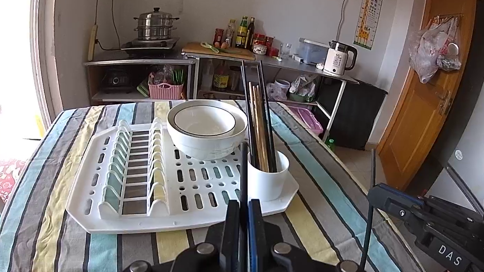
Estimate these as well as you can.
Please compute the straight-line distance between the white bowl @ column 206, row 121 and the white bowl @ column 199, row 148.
9.9 centimeters

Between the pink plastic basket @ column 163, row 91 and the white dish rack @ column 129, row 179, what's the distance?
101.6 centimeters

